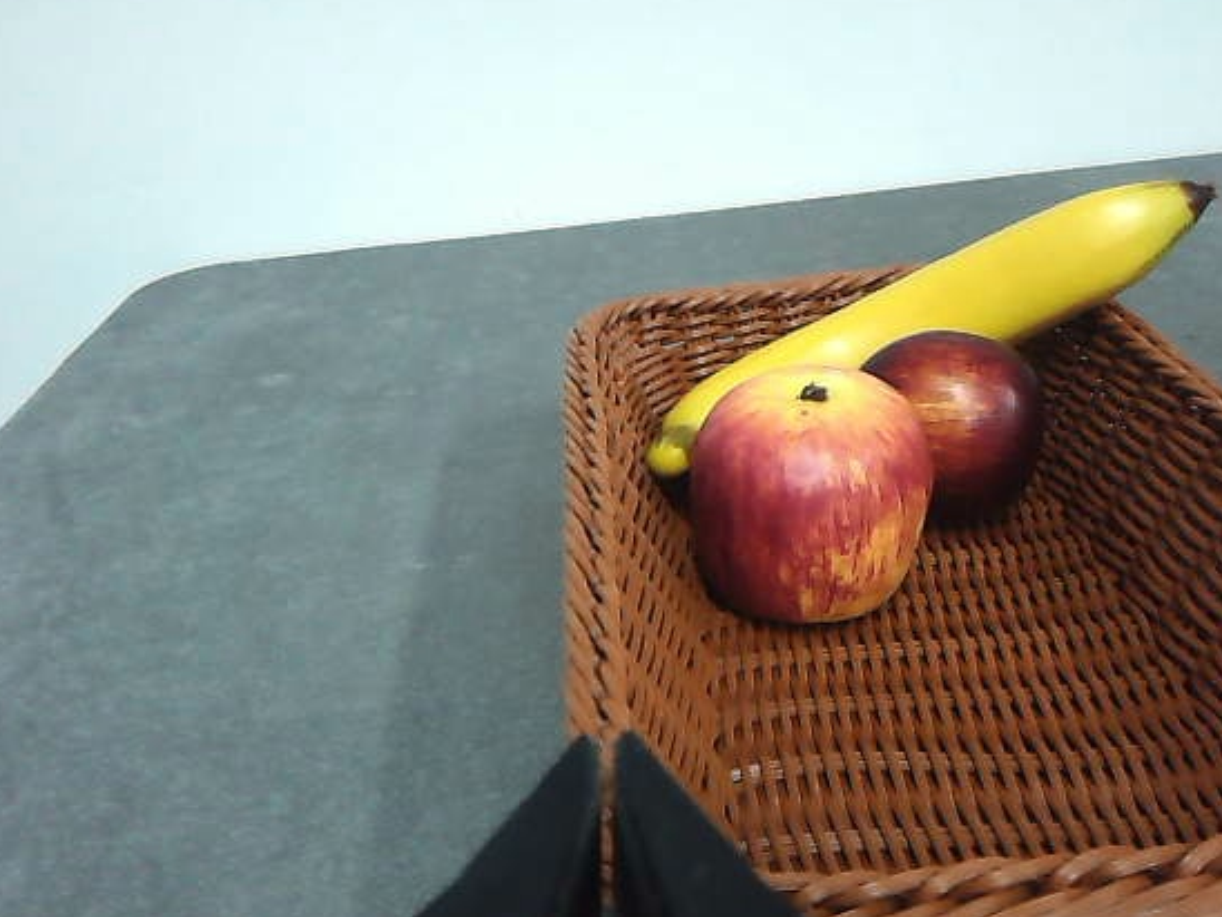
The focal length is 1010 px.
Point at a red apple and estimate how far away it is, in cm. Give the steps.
Position in the image: (810, 476)
Endpoints: (810, 369), (810, 621)
Size in pixels = 621 − 369 = 252 px
Physical size ≈ 7.3 cm
Depth = focal length × physical size ÷ size in pixels = 1010 × 7.3 ÷ 252 = 29.3 cm
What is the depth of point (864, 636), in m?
0.303
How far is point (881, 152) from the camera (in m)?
0.691
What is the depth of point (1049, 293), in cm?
34.2
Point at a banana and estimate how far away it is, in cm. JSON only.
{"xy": [1073, 253], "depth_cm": 33.6}
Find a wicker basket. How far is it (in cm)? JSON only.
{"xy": [1024, 766], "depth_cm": 25.7}
